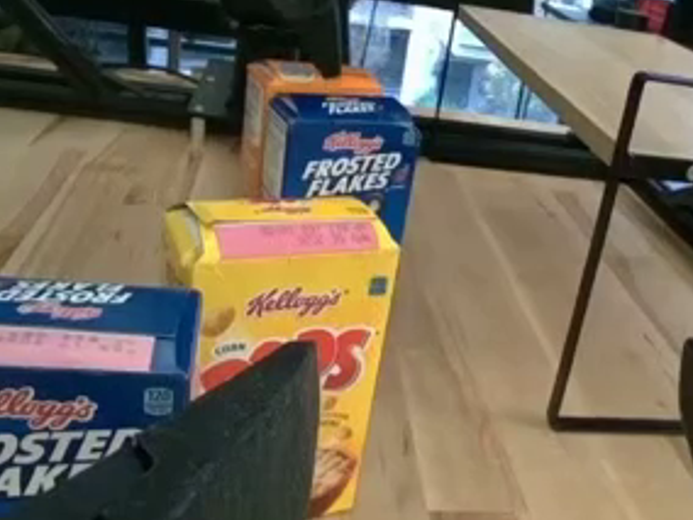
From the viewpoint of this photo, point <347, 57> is 20 in away.
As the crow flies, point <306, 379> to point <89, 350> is 4 in.
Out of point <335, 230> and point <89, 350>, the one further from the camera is point <335, 230>.
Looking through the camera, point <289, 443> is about 4 in away.
